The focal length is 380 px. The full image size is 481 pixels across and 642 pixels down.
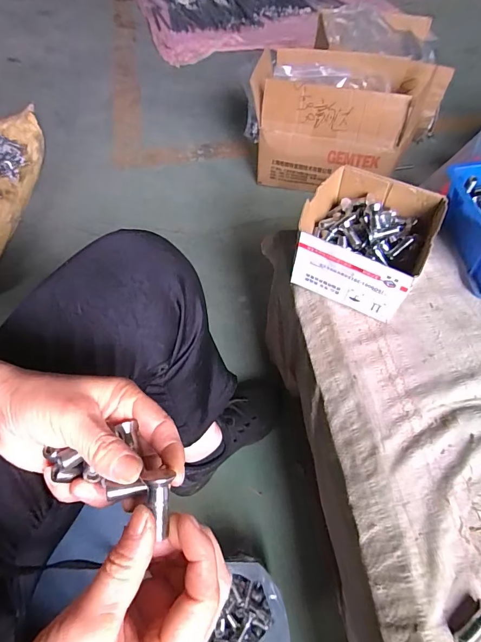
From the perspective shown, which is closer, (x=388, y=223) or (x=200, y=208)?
(x=388, y=223)

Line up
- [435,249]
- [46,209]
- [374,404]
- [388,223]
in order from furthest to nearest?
1. [46,209]
2. [435,249]
3. [388,223]
4. [374,404]

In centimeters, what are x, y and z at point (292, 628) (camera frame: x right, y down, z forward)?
(7.4, 44.0, 54.1)

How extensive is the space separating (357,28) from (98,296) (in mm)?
1133

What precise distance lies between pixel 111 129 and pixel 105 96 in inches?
8.30

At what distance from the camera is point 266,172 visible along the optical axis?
1.07 metres

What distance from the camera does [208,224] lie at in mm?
1049

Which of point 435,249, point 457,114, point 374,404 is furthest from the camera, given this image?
point 457,114

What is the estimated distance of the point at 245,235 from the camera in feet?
3.29

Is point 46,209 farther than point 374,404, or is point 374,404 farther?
point 46,209

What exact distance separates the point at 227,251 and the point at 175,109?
0.89 m

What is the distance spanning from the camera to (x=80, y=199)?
1.11 metres

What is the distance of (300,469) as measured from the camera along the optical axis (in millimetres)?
648

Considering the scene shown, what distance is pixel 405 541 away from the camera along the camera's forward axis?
0.31 meters

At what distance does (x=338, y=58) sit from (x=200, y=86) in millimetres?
690

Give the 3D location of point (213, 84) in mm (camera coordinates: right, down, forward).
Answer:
(-106, -918, 1467)

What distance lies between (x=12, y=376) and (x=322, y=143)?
945 millimetres

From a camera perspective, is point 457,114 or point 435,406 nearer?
point 435,406

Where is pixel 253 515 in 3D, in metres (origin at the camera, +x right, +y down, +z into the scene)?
(0.020, 0.312, 0.606)

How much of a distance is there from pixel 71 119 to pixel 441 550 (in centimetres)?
155.6

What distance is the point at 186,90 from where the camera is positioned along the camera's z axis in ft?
4.99

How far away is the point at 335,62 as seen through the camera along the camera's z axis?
0.99 meters

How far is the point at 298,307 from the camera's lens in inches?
18.54
